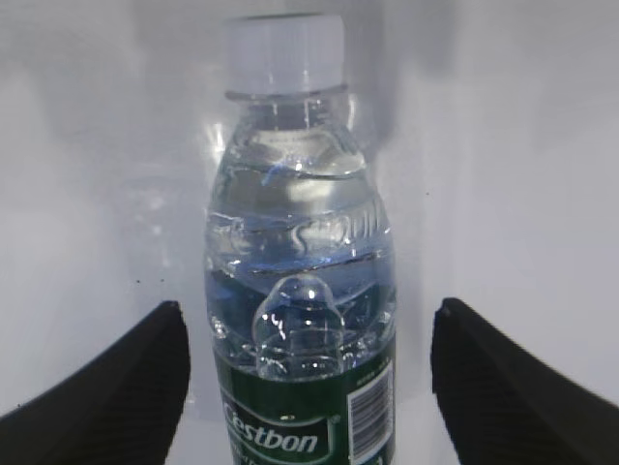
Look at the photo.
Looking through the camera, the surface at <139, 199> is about 6.9in away.
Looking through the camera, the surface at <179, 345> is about 4.4in away.
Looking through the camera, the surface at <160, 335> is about 3.9in away.
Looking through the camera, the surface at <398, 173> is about 6.8in away.
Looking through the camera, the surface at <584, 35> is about 6.1in away.
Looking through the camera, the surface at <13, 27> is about 5.9in away.
